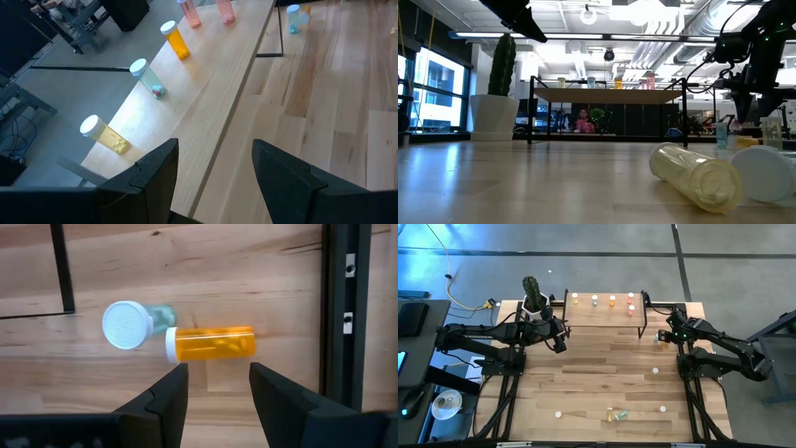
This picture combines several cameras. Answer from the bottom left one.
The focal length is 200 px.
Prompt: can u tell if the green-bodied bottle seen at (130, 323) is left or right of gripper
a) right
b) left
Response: b)

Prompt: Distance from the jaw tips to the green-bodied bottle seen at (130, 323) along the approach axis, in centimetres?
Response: 0.6 cm.

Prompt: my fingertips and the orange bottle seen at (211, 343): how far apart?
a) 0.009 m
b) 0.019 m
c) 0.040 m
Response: c)

